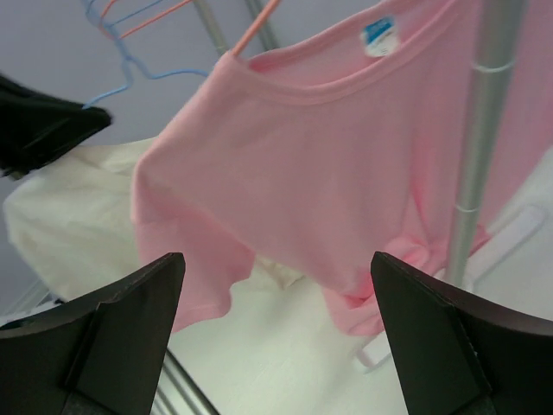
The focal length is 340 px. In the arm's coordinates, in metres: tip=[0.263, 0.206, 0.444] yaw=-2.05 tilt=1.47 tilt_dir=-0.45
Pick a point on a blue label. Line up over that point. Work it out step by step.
Blue label: at (375, 29)
Where the gripper would land: (371, 380)
Offset right in the image ≈ 0.069 m
Offset up in the image ≈ 0.162 m
Image right, in the arm's axes = (cos(yaw), sin(yaw)) = (cos(-2.05), sin(-2.05)) = (-0.461, -0.887)
Image up, in the arm's axes = (-sin(yaw), cos(yaw)) = (0.887, -0.461)
Move = offset right × image right + offset up × image up = 0.069 × (-0.461, -0.887) + 0.162 × (0.887, -0.461) = (0.112, -0.136) m
Target = tip + move = (0.263, 0.206) + (0.112, -0.136) = (0.375, 0.070) m
Distance to move = √(0.112² + (-0.136)²) = 0.176 m
Already lined up (within 0.02 m)? 0.176 ≥ 0.02, so no
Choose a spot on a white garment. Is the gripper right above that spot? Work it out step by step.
White garment: at (67, 222)
Where the gripper would land: (371, 380)
Offset right in the image ≈ -0.271 m
Offset up in the image ≈ 0.127 m
Image right, in the arm's axes = (cos(yaw), sin(yaw)) = (cos(-2.05), sin(-2.05)) = (-0.461, -0.887)
Image up, in the arm's axes = (-sin(yaw), cos(yaw)) = (0.887, -0.461)
Move = offset right × image right + offset up × image up = -0.271 × (-0.461, -0.887) + 0.127 × (0.887, -0.461) = (0.238, 0.182) m
Target = tip + move = (0.263, 0.206) + (0.238, 0.182) = (0.501, 0.388) m
Distance to move = √(0.238² + 0.182²) = 0.300 m
Lined up (within 0.02 m)? 0.300 ≥ 0.02, so no
